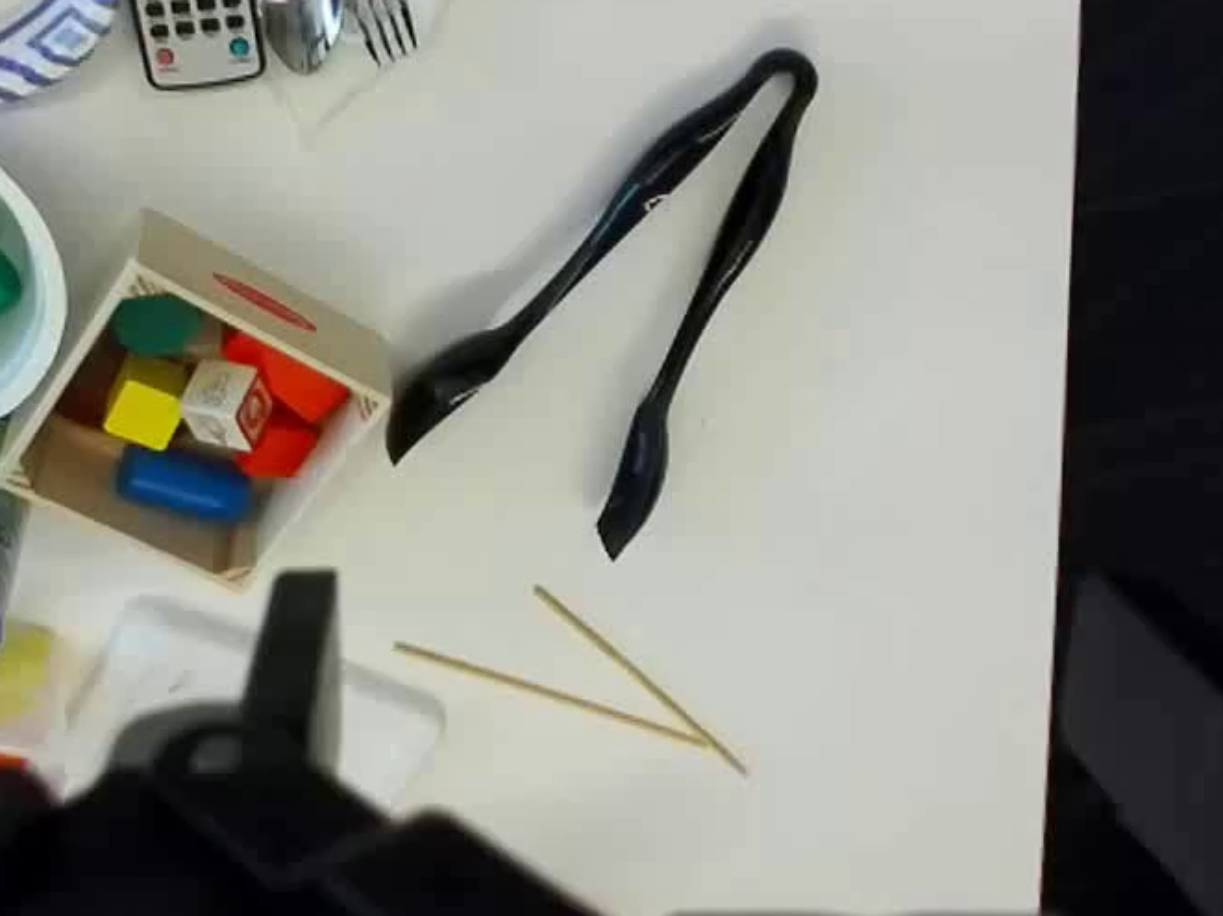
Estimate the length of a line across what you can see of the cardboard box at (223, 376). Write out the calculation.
True size ≈ 14.4 cm
Edge pixels: (131, 537), (280, 277)
Size in pixels = √((280 − 131)² + (537 − 277)²) = 300 px
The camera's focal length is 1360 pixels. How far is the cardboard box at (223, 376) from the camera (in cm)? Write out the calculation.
Depth = focal length × true size / size in pixels = 1360 × 14.4 / 300 = 65.3 cm
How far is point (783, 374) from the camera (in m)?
0.72
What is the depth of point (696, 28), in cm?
61.3
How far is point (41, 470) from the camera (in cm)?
62.8
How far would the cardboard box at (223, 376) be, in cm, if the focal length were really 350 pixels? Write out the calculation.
Depth = focal length × true size / size in pixels = 350 × 14.4 / 300 = 16.8 cm
